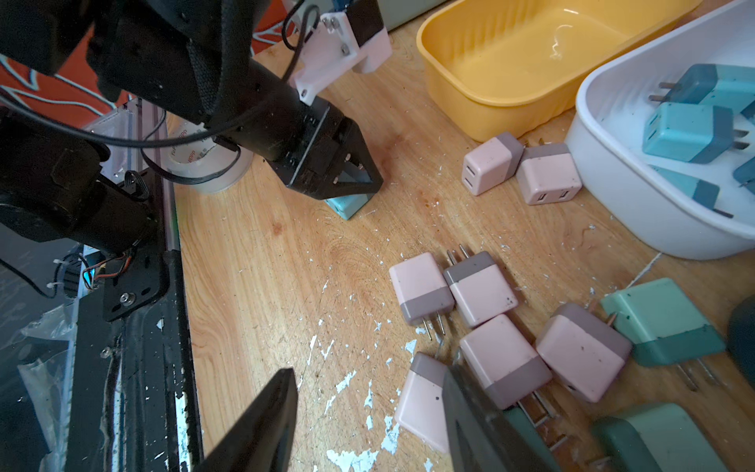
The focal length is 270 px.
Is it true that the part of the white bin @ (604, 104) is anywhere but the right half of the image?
No.
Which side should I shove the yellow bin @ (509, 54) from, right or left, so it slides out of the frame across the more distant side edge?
Right.
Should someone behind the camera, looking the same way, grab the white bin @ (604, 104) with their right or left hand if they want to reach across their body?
Left.
